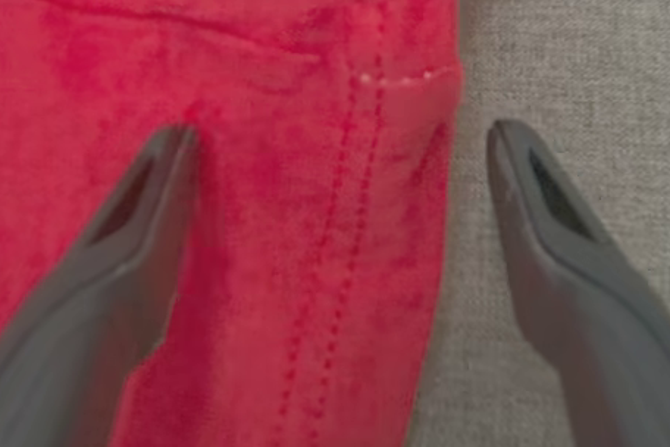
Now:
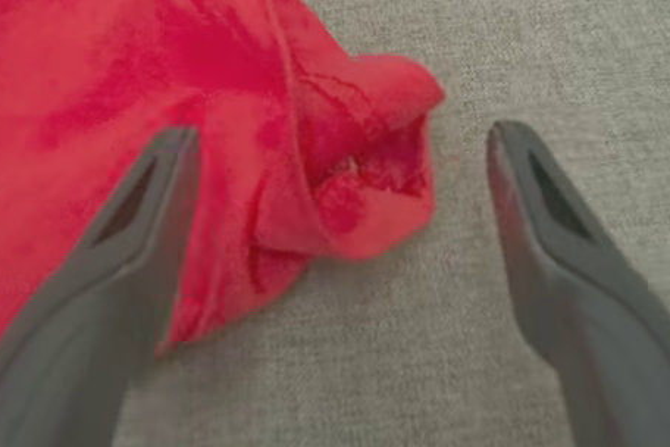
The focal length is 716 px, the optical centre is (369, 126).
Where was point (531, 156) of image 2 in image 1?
on the gripper
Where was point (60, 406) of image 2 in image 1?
on the gripper
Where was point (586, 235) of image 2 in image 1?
on the gripper
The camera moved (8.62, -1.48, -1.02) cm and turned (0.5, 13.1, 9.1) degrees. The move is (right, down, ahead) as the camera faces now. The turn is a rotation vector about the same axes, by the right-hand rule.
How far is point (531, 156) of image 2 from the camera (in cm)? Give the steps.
Same point in image 1: it moves with the camera, so can't triangulate
Depth by eye ≈ 10.2 cm
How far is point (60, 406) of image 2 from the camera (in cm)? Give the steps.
Same point in image 1: it moves with the camera, so can't triangulate
Depth by eye ≈ 6.7 cm
